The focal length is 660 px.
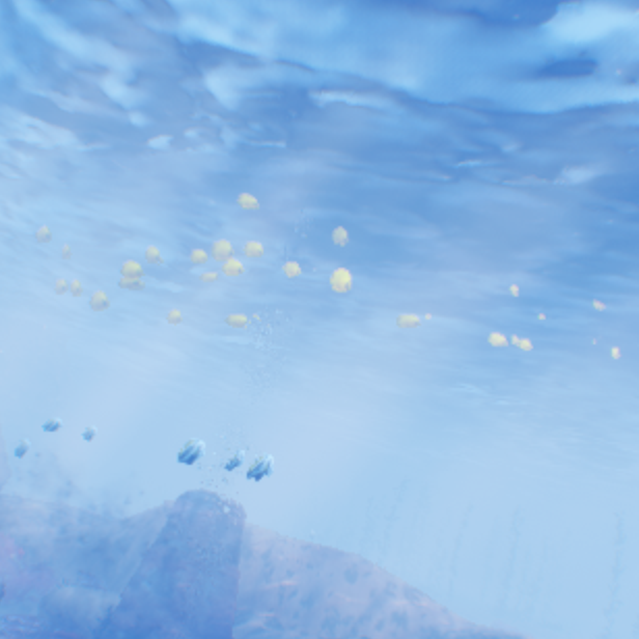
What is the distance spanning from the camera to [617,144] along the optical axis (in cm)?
1404

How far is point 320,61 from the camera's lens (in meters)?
13.9

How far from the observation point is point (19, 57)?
16.6 meters

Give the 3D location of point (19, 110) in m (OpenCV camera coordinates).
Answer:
(-8.32, -5.59, 19.18)

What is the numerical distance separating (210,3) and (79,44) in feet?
13.1

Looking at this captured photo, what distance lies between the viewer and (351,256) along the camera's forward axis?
23.1 metres

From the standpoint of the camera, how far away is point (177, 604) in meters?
13.1

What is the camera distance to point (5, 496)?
21563 millimetres

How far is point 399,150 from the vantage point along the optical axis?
16227 mm

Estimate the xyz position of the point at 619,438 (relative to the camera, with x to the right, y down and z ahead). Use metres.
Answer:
(18.04, 7.42, 40.00)

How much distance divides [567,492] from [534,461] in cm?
2033

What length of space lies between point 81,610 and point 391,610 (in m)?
7.27

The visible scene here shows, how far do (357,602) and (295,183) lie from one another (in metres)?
11.3

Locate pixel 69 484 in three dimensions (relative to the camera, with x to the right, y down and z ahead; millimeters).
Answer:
(-19662, 13081, 50096)

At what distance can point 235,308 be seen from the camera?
33526mm

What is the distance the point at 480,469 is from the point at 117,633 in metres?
67.1

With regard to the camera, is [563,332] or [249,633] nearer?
[249,633]

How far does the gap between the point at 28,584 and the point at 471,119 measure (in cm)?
1538

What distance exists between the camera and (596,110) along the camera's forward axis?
1328 centimetres

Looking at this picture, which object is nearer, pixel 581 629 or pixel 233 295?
pixel 233 295

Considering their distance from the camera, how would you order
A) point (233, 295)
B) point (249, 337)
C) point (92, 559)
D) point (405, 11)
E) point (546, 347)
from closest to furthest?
point (405, 11)
point (92, 559)
point (546, 347)
point (233, 295)
point (249, 337)

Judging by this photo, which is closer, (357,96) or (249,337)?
(357,96)

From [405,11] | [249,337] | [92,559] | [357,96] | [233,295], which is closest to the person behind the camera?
[405,11]
